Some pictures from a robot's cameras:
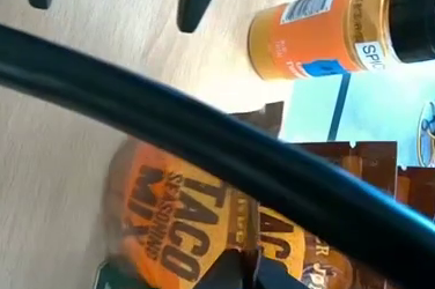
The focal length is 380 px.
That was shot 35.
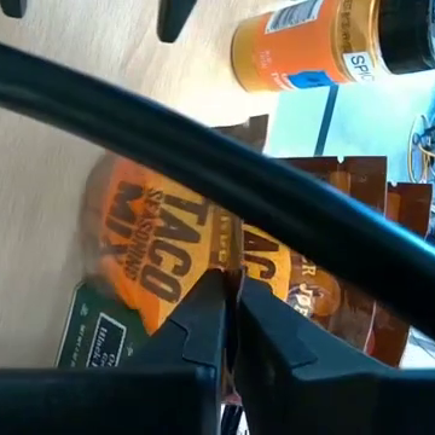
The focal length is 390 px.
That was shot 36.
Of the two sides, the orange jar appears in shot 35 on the right.
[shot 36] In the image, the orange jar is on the right.
